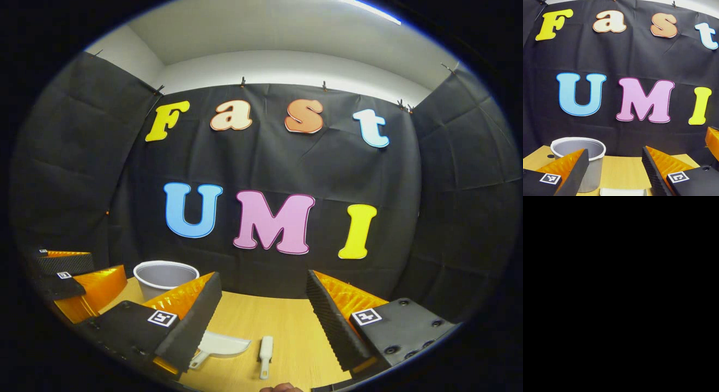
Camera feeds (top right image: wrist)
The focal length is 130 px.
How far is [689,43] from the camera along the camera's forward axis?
66.5cm

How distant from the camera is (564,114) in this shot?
694 mm

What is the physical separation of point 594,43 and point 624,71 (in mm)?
252

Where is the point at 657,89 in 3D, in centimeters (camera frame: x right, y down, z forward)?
(19.2, -4.8, 67.8)

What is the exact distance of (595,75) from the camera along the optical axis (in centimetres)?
67.9

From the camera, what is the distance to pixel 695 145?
0.685 meters

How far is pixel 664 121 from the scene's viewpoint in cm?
68.1

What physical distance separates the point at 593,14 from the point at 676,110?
0.834 metres

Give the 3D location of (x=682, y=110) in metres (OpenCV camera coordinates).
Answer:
(0.344, 0.078, 0.680)

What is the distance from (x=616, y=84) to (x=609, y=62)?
0.456ft

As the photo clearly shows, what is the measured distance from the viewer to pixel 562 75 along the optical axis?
685 millimetres

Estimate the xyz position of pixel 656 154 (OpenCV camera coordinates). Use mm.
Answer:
(35, 63, 117)

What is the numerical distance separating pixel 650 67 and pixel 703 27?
54.6 cm

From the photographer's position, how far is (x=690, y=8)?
26.86 inches

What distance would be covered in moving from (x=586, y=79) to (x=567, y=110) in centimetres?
22.0

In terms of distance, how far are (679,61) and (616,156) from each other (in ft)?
2.398

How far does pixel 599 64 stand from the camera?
26.68 inches

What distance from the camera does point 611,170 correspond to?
57.4cm
